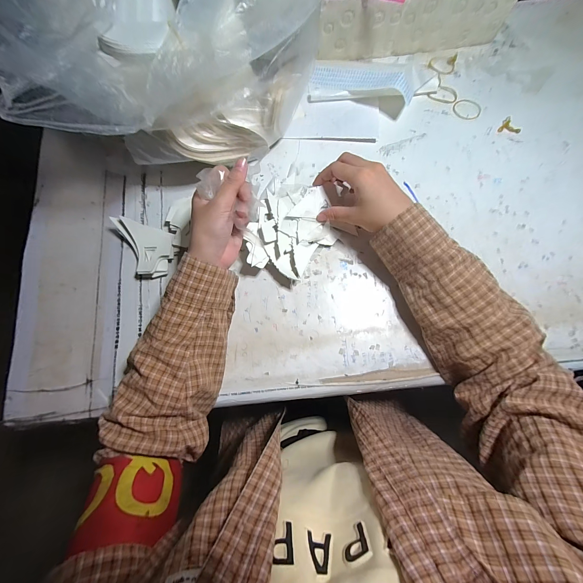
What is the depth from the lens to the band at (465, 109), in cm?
41.8
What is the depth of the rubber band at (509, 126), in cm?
40.4
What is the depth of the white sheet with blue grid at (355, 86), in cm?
41.8
